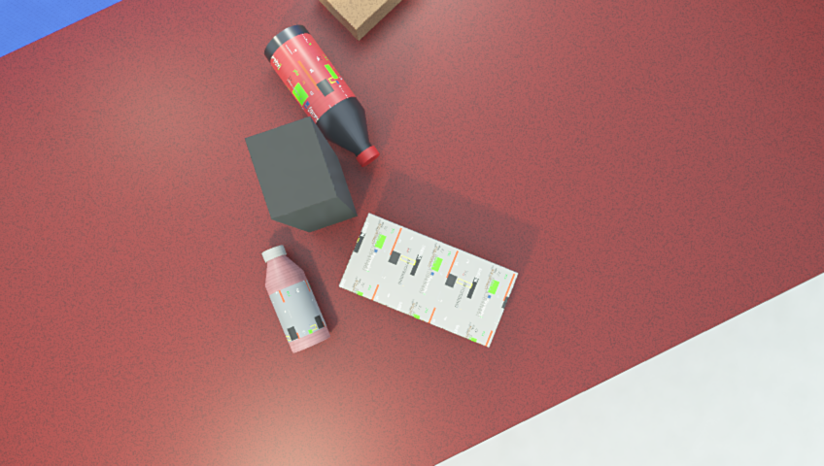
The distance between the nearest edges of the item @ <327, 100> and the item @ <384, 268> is 7 cm.
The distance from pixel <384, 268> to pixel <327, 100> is 23 cm.
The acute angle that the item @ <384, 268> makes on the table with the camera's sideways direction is 22°.
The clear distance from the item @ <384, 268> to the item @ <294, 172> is 2 cm.
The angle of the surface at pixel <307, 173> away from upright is 90°.
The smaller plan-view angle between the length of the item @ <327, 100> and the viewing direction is 38°.
